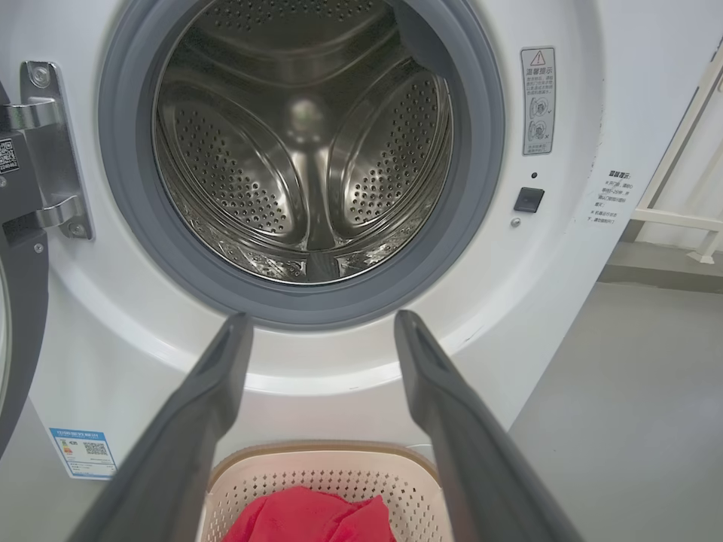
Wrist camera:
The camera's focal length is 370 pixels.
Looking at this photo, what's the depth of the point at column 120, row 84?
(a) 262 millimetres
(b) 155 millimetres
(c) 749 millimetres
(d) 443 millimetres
a
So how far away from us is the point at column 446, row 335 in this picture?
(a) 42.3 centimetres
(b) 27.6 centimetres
a
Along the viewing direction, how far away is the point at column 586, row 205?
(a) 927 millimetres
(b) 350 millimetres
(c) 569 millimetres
b
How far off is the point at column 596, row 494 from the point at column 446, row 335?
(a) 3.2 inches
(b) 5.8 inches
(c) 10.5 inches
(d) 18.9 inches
d
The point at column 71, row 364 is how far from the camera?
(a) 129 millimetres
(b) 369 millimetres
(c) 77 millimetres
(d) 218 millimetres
b
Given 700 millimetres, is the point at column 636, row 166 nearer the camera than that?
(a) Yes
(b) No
a
